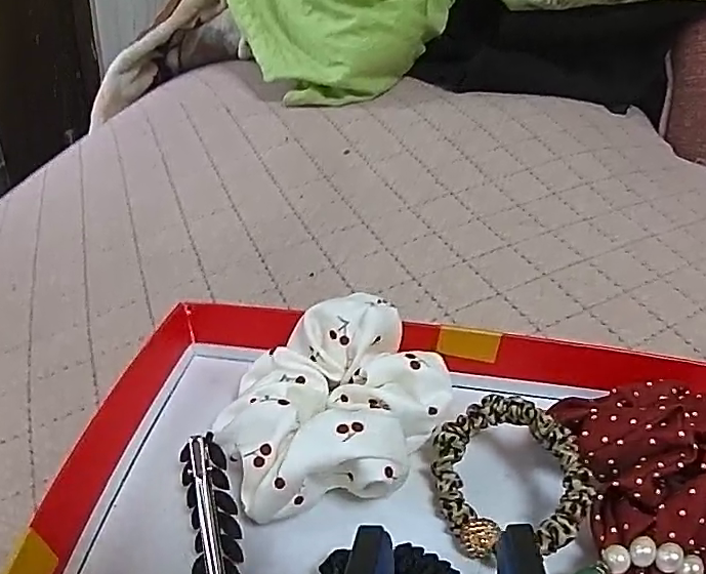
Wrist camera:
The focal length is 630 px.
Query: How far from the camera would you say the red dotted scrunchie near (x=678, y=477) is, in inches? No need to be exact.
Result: Roughly 7in.
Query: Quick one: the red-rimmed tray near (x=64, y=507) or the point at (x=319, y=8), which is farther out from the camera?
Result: The point at (x=319, y=8).
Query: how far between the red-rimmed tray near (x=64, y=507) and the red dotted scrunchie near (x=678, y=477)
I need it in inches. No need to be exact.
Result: Roughly 8in.
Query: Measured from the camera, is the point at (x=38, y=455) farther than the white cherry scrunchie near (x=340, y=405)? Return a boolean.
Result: True
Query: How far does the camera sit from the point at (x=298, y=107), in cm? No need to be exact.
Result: Roughly 55cm.
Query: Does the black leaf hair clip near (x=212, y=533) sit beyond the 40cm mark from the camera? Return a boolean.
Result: False
